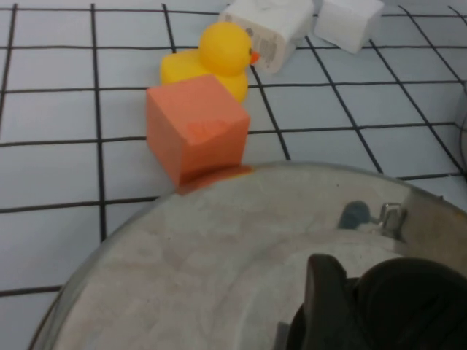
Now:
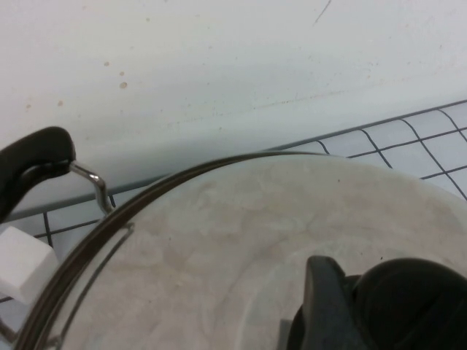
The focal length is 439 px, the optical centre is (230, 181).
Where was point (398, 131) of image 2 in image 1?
out of view
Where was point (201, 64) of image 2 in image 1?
out of view
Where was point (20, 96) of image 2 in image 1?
out of view
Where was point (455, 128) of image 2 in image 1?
out of view
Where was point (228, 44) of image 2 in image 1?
out of view
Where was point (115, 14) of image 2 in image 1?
out of view
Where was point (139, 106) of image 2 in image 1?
out of view
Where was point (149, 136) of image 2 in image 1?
out of view
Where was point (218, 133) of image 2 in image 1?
out of view
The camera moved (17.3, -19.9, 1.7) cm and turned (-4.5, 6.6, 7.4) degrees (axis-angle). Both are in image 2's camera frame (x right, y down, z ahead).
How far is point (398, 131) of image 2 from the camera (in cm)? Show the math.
In image 1: out of view, so can't triangulate
Depth ≈ 52.1 cm
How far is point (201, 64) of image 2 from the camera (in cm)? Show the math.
In image 1: out of view, so can't triangulate
Depth ≈ 32.8 cm
